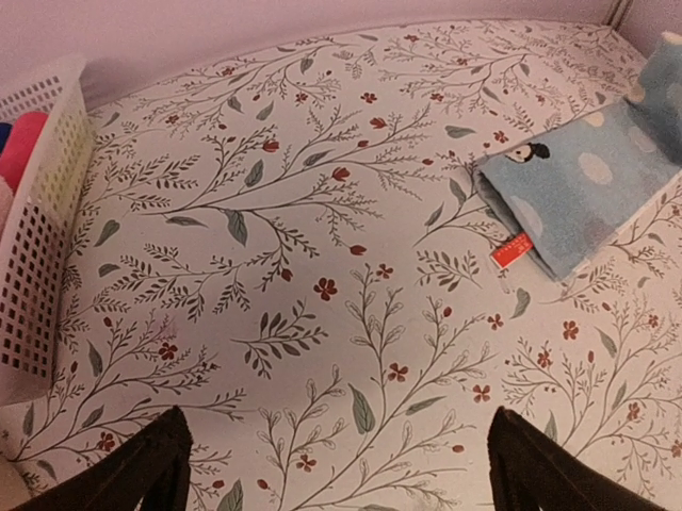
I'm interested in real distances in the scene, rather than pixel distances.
The distance of the spot at pixel (361, 444) from the spot at pixel (110, 460) is about 185 millimetres.
Straight-line distance, the spot at pixel (226, 482) to the spot at pixel (442, 338): 181 millimetres.
The estimated depth of the spot at pixel (442, 338) from the camera is 246 millimetres.
